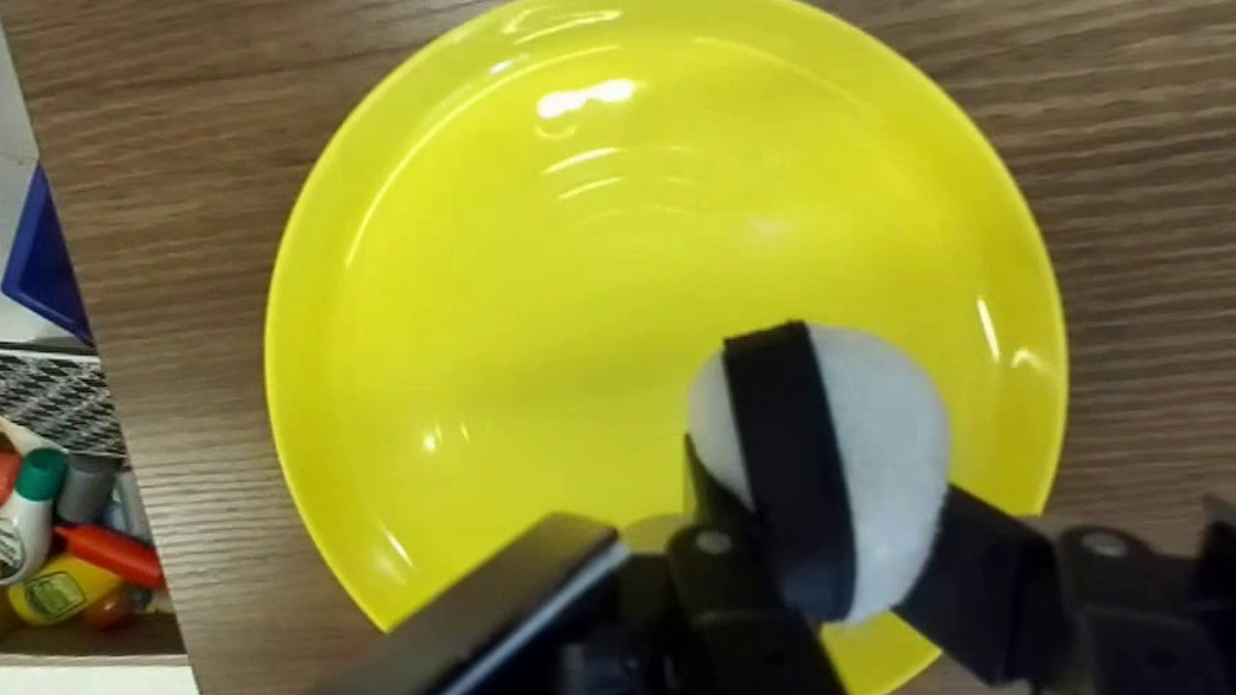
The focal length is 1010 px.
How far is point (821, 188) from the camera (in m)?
0.244
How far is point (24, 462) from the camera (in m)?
0.967
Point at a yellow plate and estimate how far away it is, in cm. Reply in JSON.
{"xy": [519, 297], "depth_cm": 26.3}
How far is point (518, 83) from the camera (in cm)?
24.7
